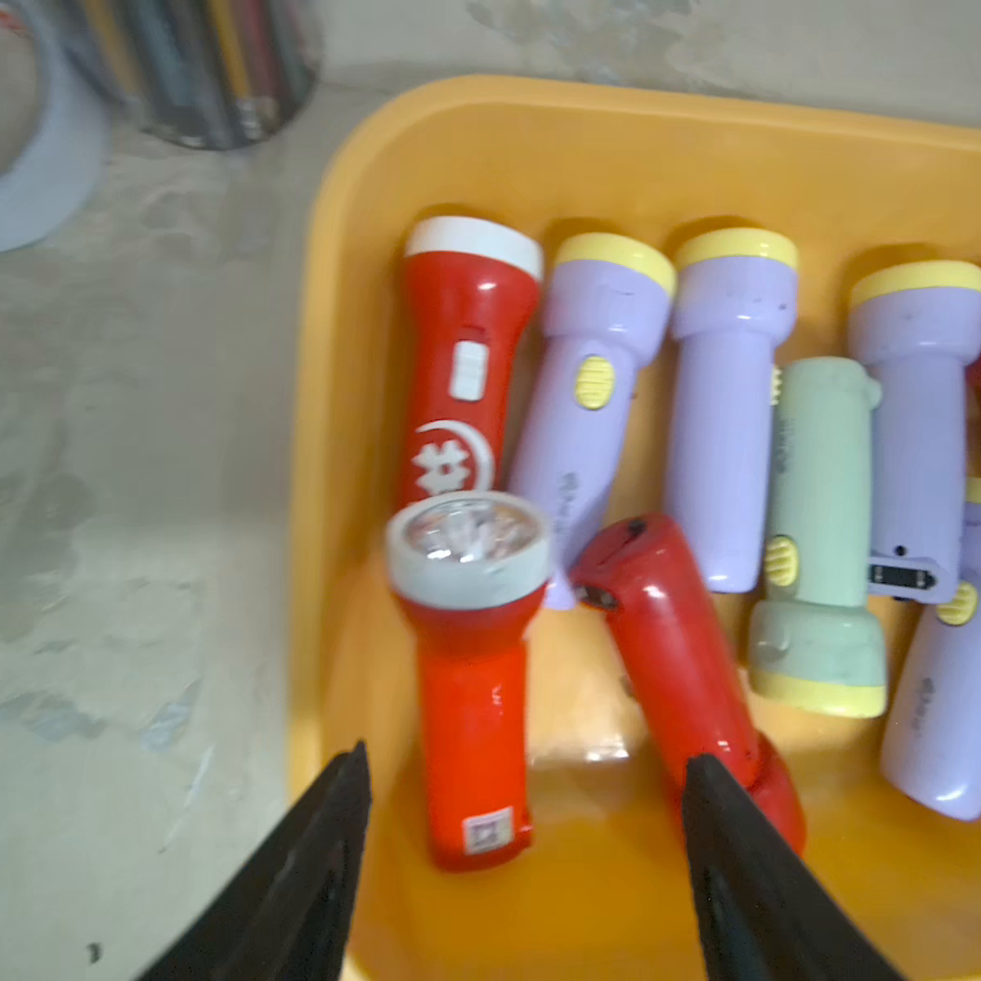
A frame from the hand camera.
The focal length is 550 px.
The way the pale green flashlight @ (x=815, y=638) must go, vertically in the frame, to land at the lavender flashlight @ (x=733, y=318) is up.
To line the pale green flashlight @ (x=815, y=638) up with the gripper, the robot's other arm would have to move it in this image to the left.
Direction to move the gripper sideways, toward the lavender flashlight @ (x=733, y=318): right.
